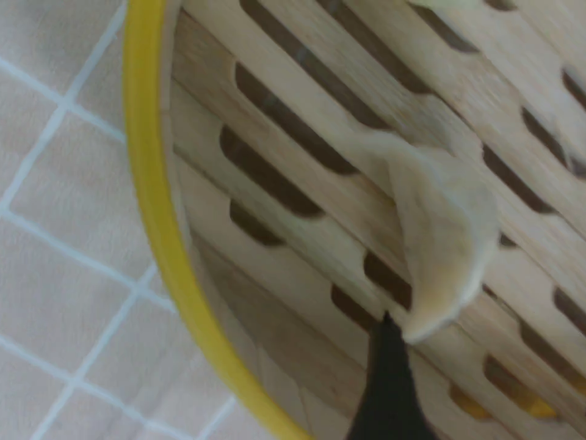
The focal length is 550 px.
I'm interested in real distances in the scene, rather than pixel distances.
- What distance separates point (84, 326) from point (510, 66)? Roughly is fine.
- about 0.15 meters
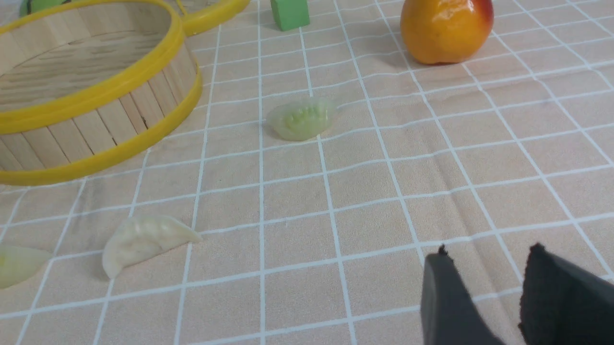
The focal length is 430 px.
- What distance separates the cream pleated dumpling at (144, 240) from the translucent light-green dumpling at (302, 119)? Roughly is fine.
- about 0.15 meters
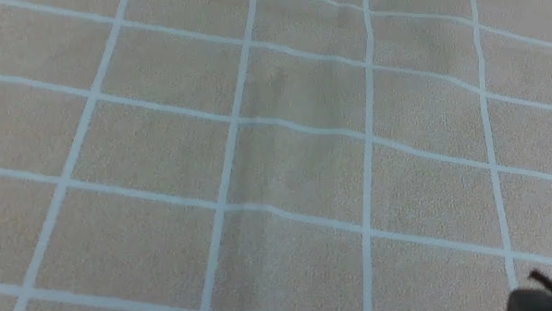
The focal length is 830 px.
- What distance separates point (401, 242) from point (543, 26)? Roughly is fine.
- about 0.16 meters
